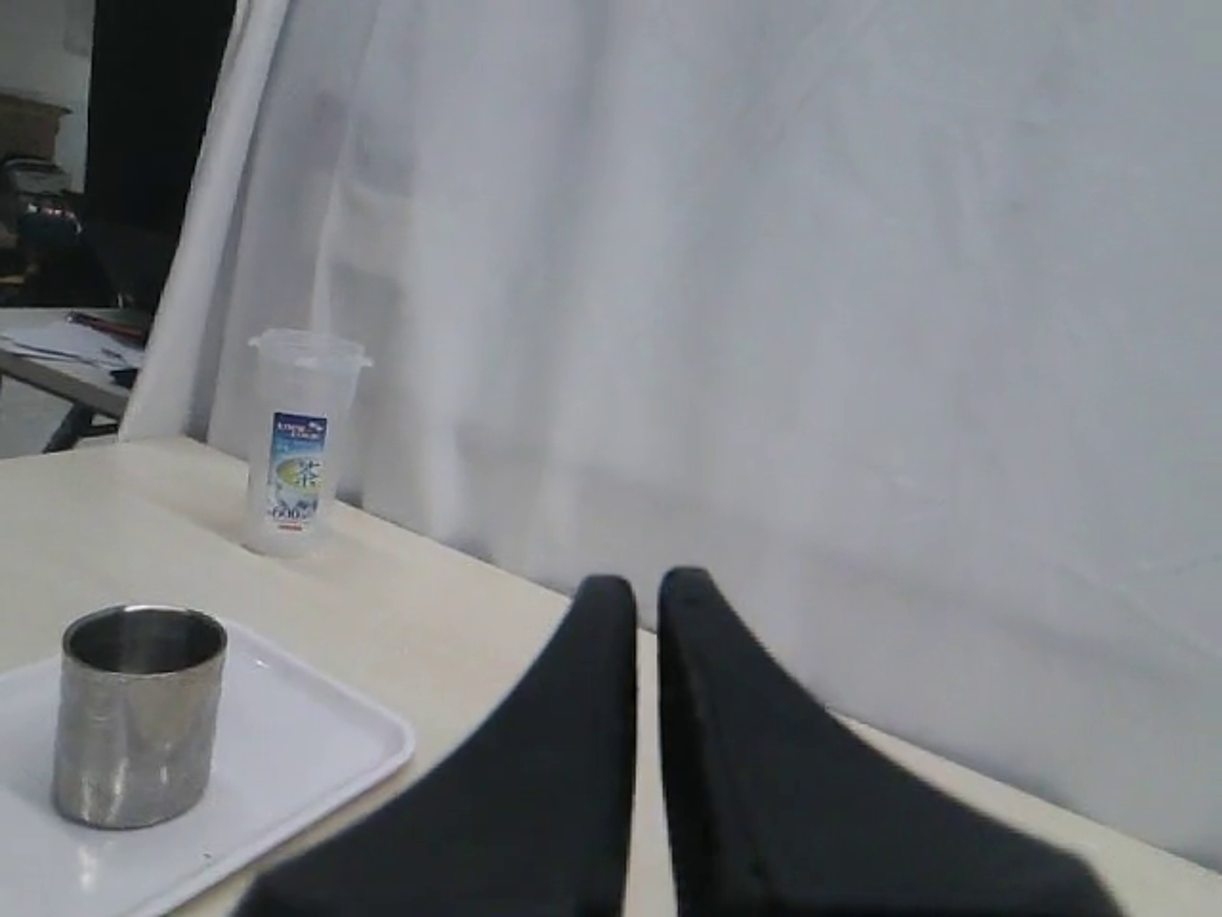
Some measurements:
How much does the cup at (107,772) measure along its longest side? Reply in plain English.
The longest side of the cup at (107,772) is approximately 0.106 meters.
What's the camera depth reading for the tray? Reply in plain English.
As far as I can tell, the tray is 0.547 meters from the camera.
Kindly provide the distance between the cup at (107,772) and the tray at (302,744). Reply in plain English.
The cup at (107,772) and the tray at (302,744) sit about 0.120 meters from each other.
